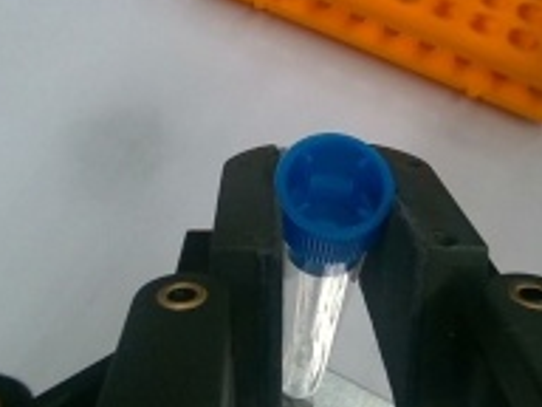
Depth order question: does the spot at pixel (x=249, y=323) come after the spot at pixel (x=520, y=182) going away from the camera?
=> No.
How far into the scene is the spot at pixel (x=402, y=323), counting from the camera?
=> About 8 centimetres.
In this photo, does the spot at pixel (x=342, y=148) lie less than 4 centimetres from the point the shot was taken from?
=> No.
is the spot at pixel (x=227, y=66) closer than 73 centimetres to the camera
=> Yes.
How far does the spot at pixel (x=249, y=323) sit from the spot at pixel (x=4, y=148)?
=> About 28 centimetres.
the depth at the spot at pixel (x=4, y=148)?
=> About 32 centimetres.
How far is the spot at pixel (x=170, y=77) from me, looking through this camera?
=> About 35 centimetres.
